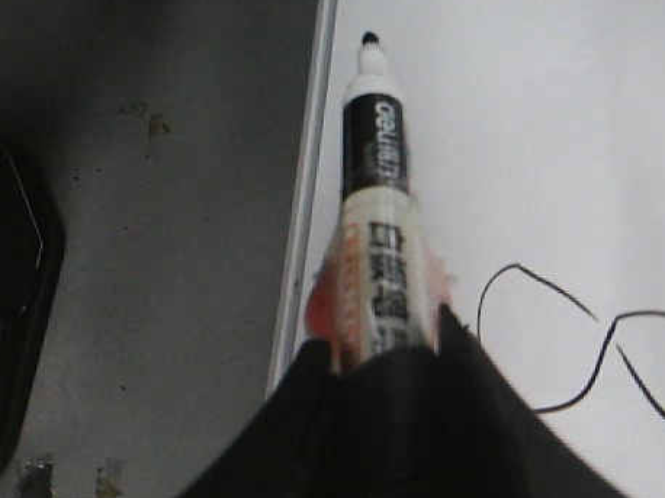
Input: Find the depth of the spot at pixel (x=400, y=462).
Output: Its depth is about 3.6 in.
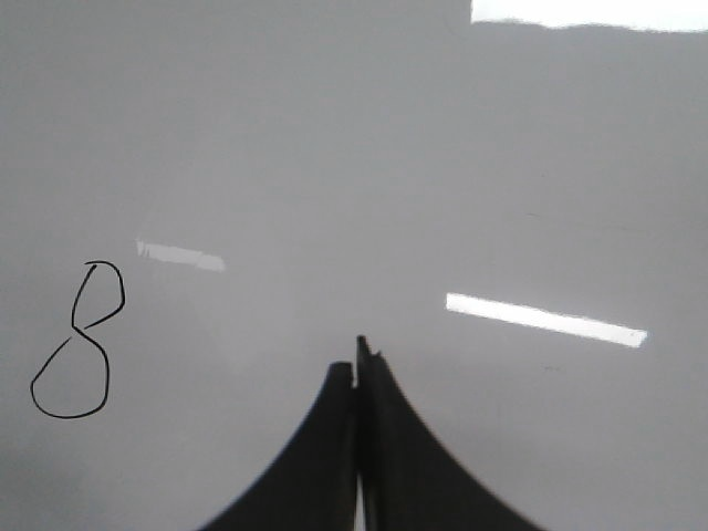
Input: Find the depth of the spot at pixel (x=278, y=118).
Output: Its depth is about 17.0 in.
